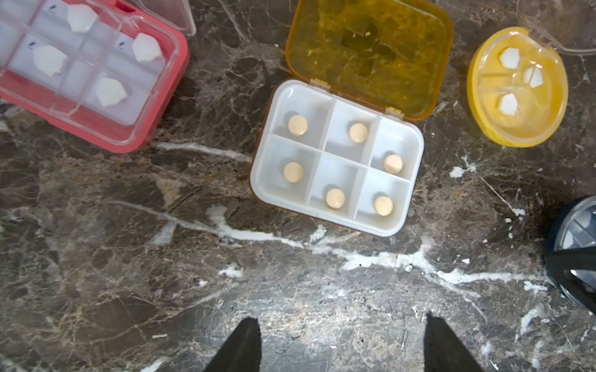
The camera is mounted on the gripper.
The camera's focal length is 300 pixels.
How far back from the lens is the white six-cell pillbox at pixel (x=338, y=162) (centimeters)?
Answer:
About 18.3cm from the camera.
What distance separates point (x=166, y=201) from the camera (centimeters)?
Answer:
18.2cm from the camera.
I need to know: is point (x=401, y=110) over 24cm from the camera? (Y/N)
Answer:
N.
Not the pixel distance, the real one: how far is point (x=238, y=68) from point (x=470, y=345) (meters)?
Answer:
Approximately 0.229m.
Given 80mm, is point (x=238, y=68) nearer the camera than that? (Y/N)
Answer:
N.
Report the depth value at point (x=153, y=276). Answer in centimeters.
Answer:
Maybe 18.4cm.
